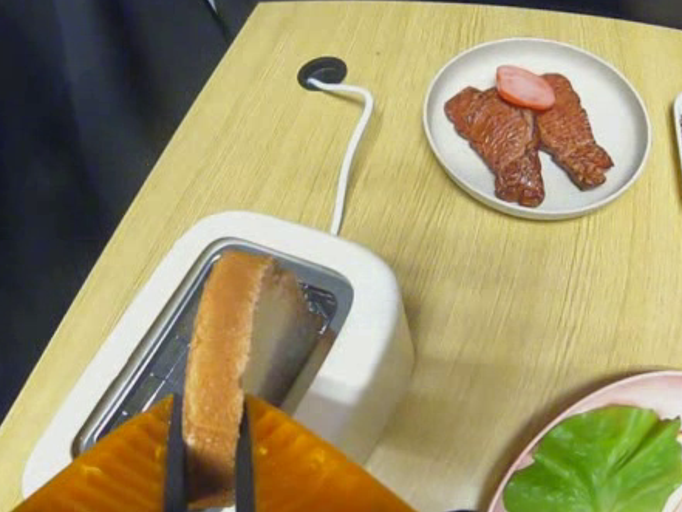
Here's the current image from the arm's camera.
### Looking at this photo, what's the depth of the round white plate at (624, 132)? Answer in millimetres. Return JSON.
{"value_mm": 402}

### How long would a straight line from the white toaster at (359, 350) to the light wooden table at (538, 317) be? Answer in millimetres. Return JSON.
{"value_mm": 217}

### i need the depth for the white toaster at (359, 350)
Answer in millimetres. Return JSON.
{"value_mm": 207}

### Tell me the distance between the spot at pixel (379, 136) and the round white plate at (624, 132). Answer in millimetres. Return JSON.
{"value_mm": 241}

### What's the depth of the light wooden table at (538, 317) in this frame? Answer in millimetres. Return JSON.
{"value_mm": 368}

